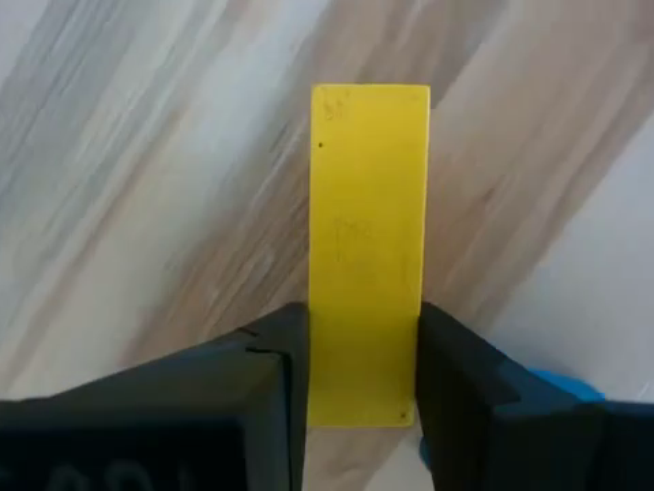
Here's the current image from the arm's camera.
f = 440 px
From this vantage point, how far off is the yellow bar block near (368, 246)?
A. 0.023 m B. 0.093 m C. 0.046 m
B
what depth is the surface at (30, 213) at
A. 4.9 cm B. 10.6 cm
B
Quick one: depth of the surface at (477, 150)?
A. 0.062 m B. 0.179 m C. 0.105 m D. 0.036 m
C
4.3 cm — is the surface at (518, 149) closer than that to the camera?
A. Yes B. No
B
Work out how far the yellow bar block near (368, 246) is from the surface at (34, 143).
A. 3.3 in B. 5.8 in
A
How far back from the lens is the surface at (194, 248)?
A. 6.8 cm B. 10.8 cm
B
